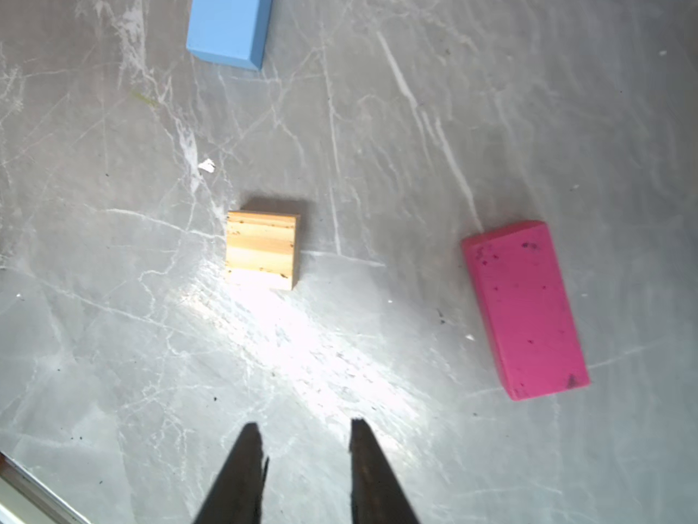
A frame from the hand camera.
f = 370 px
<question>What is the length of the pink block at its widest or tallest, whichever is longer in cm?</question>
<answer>6.2 cm</answer>
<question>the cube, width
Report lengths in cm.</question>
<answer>3.2 cm</answer>
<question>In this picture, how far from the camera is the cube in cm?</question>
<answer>15.4 cm</answer>
